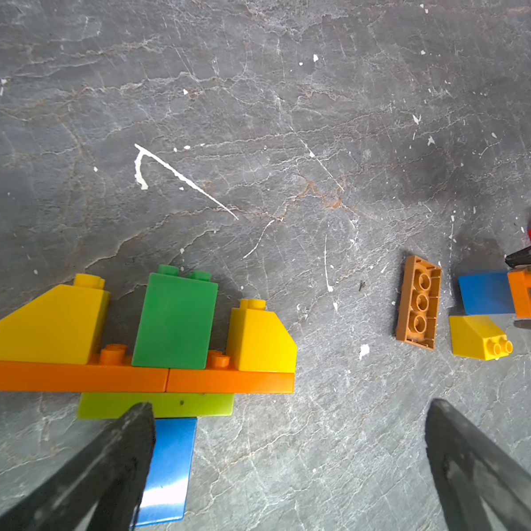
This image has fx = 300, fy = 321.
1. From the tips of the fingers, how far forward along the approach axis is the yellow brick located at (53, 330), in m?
About 0.028 m.
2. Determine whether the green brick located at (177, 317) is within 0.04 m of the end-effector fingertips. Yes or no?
No.
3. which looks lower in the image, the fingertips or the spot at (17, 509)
The spot at (17, 509).
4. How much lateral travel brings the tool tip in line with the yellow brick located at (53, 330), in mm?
91 mm to the left.
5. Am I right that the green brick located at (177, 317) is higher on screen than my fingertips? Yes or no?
Yes.
